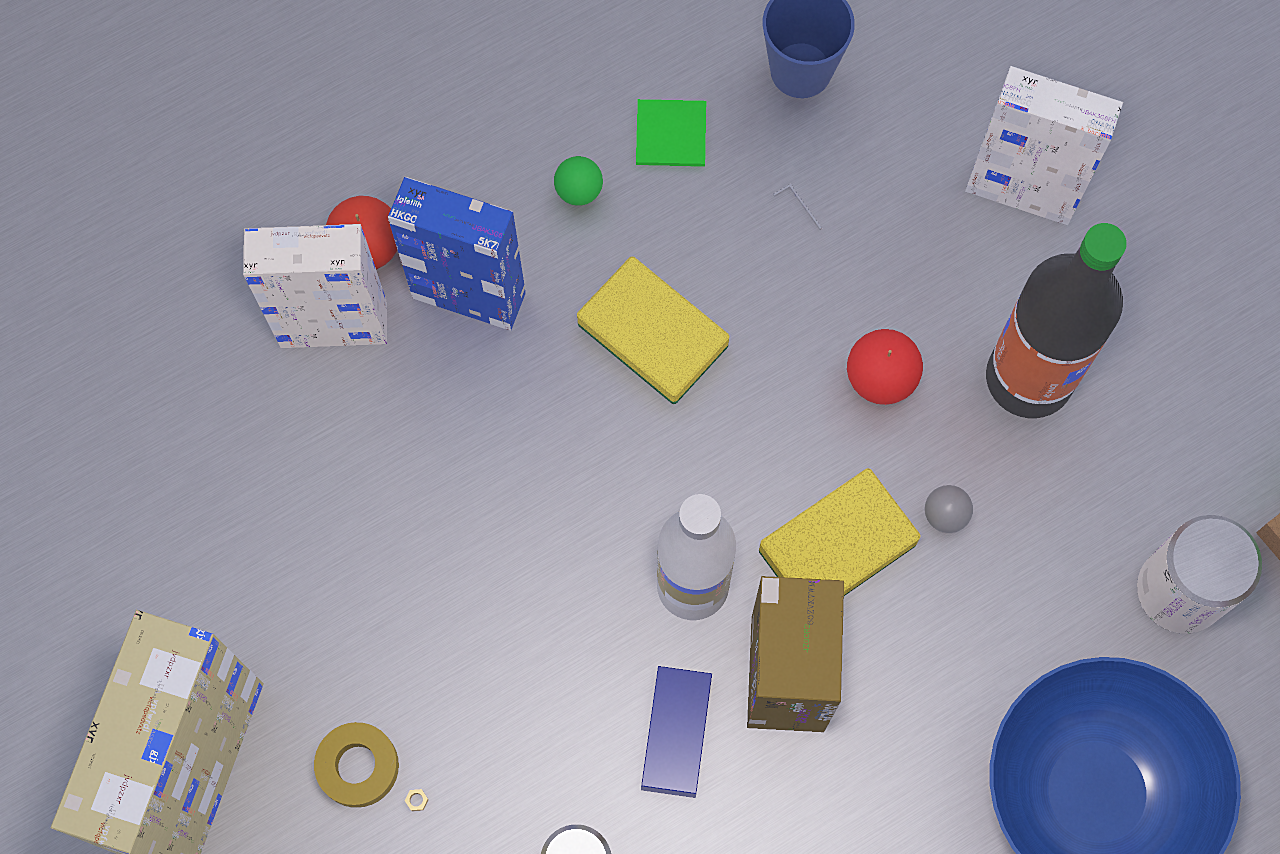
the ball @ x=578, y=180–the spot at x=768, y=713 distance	0.49 m.
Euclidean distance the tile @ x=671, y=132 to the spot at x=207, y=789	0.69 m.
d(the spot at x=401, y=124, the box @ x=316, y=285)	0.26 m.
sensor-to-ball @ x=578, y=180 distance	1.77 m.
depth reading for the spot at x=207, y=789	1.60 m.
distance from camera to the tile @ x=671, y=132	1.82 m.
